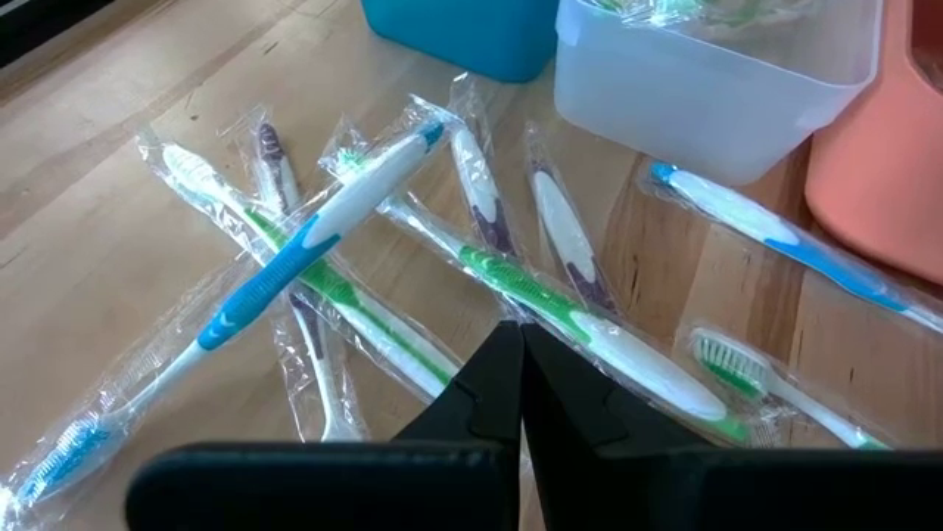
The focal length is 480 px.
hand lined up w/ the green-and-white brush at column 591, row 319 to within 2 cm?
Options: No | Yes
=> No
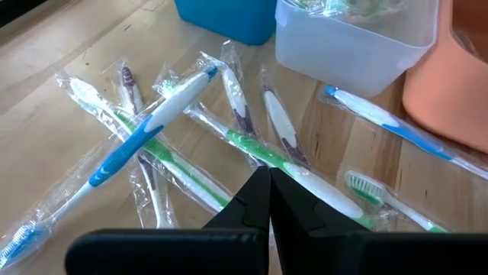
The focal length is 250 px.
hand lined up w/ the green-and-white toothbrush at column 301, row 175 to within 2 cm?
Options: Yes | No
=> No
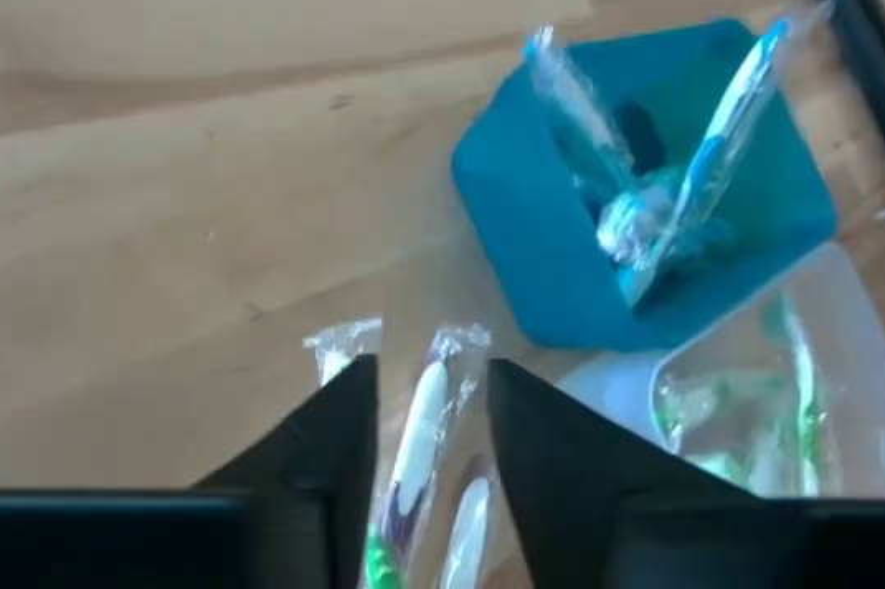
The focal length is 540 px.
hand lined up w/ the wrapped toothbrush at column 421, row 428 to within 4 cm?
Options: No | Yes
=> No
